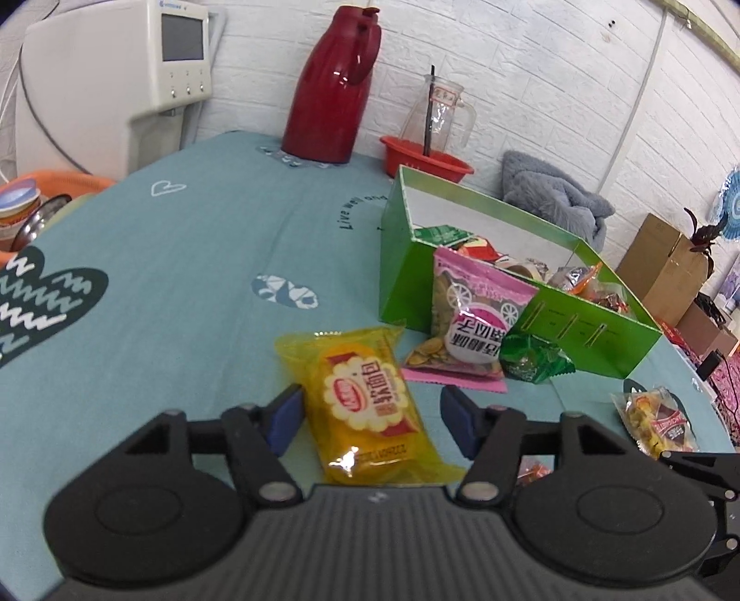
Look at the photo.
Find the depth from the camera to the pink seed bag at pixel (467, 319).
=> Close to 19.8cm.
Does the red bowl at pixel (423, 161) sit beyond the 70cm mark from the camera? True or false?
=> false
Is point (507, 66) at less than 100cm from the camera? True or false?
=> true
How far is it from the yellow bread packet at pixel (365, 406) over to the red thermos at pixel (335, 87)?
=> roughly 54.5cm
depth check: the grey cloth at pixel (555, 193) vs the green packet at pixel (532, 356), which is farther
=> The grey cloth is the farther one.
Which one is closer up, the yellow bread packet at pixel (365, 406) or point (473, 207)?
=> That would be the yellow bread packet at pixel (365, 406).
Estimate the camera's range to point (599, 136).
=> Approximately 63.3cm.
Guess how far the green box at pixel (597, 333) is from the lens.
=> Approximately 25.3cm.
